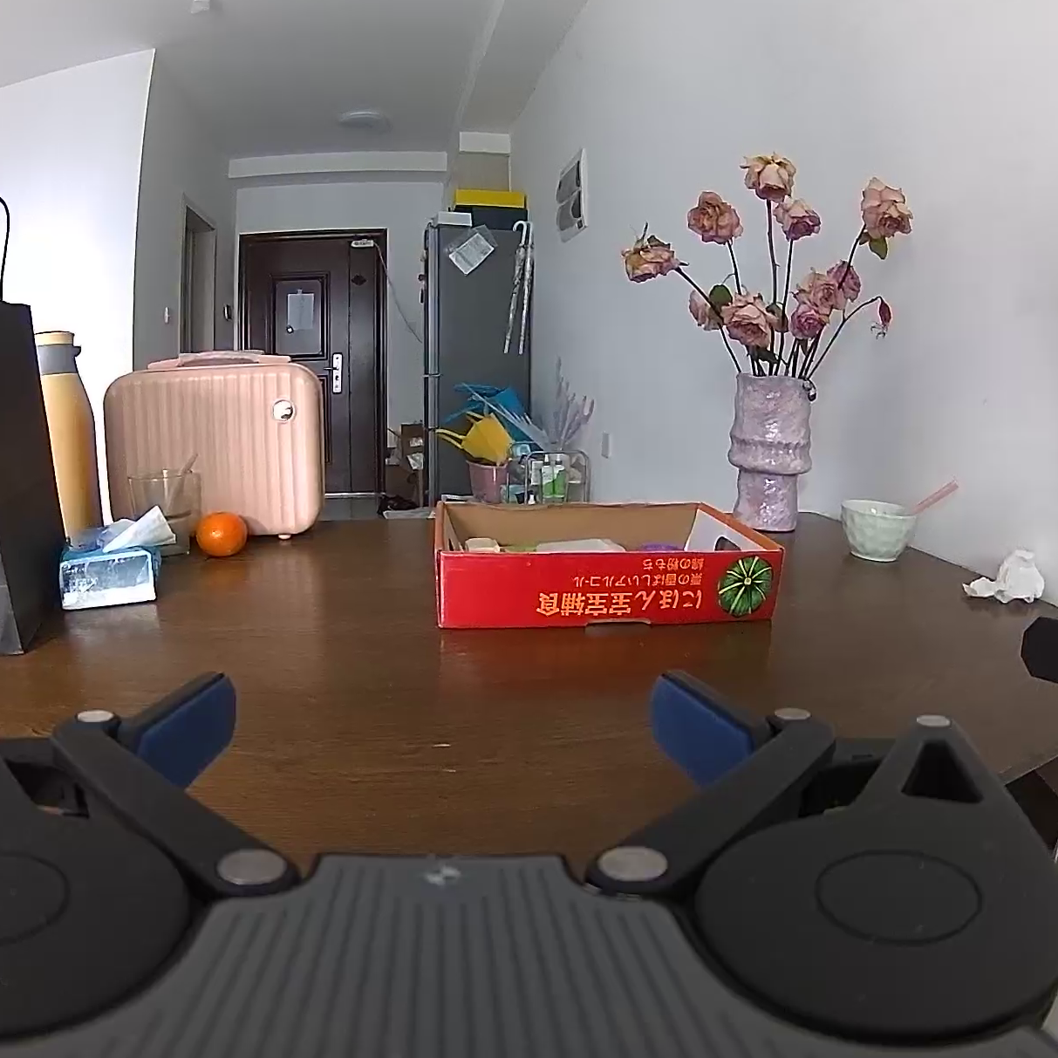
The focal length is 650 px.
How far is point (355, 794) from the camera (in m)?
0.33
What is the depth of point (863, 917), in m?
0.04
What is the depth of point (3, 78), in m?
2.21
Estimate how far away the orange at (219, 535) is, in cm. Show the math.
True size ~ 6.7 cm
Edges: (194, 535), (248, 535)
Apparent size = 248 - 194 = 54 px
Depth = focal length * true size / apparent size = 650 * 6.7 / 54 = 80.6 cm
